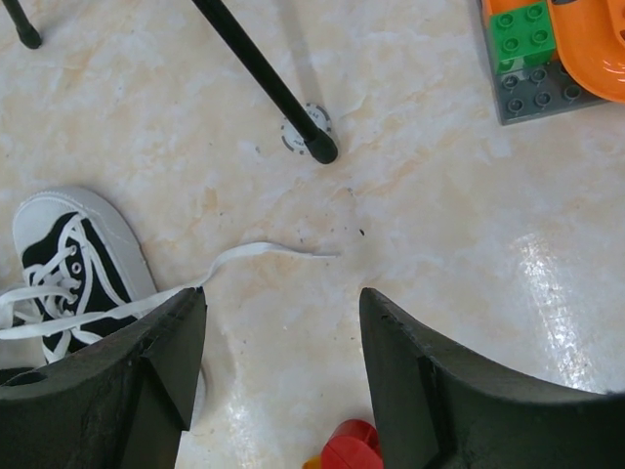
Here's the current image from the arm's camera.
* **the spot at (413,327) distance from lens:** 10.6 centimetres
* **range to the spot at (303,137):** 30.1 centimetres
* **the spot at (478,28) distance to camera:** 30.0 centimetres
